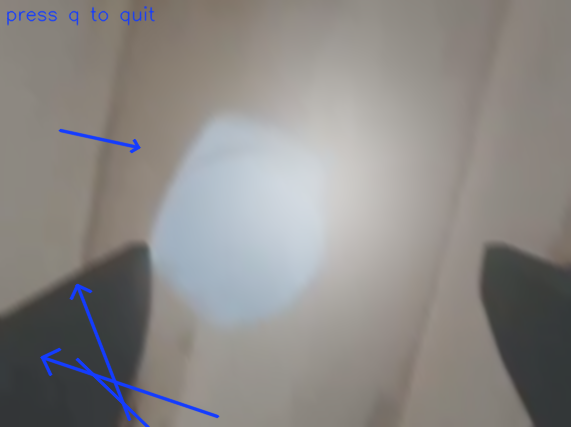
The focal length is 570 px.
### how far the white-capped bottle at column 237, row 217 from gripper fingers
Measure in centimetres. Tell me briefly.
approx 2.8 centimetres

